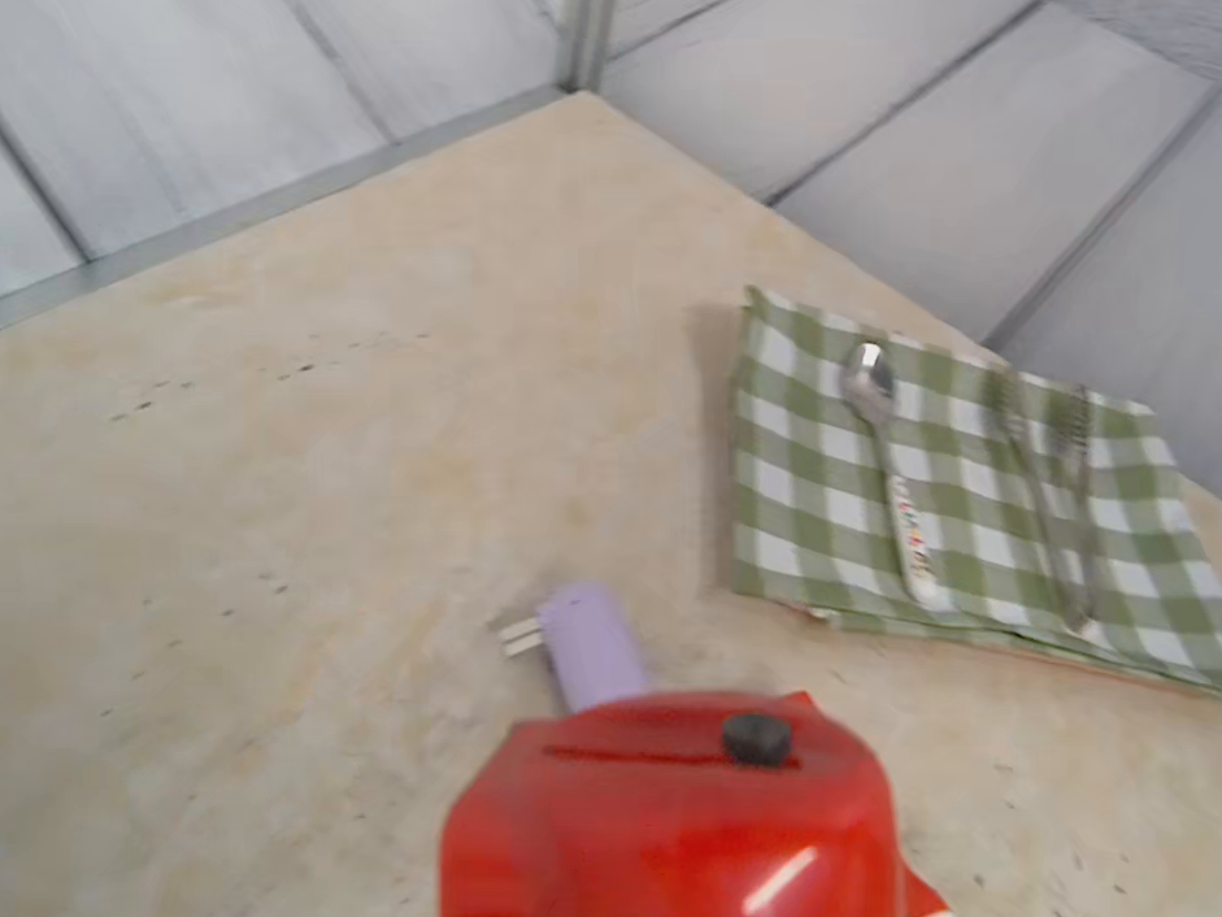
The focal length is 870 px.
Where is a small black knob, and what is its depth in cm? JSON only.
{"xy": [756, 735], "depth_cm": 7.8}
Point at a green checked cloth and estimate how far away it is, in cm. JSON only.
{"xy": [816, 551], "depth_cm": 46.0}
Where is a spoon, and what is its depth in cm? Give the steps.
Position in the image: (868, 383)
Endpoints: (858, 347), (924, 606)
Size in pixels = sqrt((924 - 858)^2 + (606 - 347)^2) = 267 px
True size: about 16.3 cm
Distance = focal length * true size / size in pixels = 870 * 16.3 / 267 = 53.1 cm
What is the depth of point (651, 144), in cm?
70.5
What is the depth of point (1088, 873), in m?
0.404
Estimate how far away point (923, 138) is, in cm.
65.9
